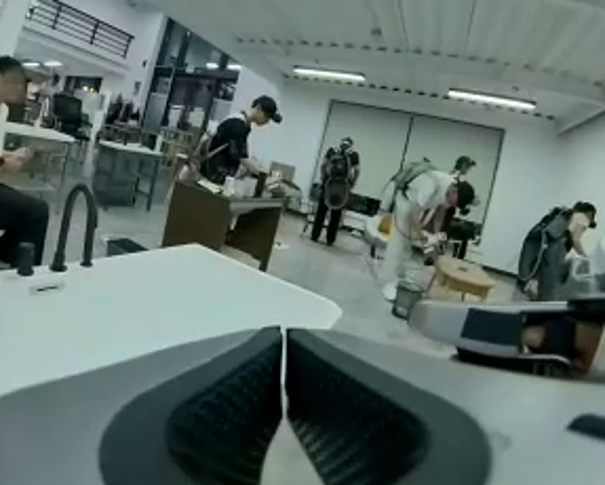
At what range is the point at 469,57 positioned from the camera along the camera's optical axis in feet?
11.554

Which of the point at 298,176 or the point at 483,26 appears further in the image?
the point at 298,176

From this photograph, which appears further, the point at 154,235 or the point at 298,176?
the point at 298,176

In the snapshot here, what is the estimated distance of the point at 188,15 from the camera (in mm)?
3529

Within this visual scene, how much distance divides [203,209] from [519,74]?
13.822ft

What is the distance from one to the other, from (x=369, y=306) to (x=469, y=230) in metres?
2.978

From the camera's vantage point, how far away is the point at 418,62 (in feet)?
12.485

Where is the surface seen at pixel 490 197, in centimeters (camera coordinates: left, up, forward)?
(-311.6, 64.5, 491.4)

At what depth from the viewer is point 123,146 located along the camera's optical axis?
3.390 m

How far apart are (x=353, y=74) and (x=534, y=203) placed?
12.033ft

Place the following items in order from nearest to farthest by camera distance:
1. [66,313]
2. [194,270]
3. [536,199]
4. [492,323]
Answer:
1. [492,323]
2. [66,313]
3. [194,270]
4. [536,199]

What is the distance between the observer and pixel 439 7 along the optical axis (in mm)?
2551

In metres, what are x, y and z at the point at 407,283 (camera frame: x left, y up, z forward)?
(-0.988, -0.404, 3.014)

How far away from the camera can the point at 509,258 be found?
5056 millimetres

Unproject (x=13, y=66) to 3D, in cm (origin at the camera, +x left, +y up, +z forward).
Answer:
(167.7, 93.4, 123.8)

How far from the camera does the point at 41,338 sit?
24.04 inches

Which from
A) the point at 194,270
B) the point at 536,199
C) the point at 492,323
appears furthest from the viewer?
the point at 536,199

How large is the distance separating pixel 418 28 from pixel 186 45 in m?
3.937

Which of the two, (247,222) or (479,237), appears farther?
(479,237)

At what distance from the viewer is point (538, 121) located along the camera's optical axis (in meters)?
4.383

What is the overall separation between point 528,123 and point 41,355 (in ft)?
20.154

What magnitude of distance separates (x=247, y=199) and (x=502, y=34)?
326.1cm

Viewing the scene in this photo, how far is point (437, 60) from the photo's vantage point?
3.705 metres
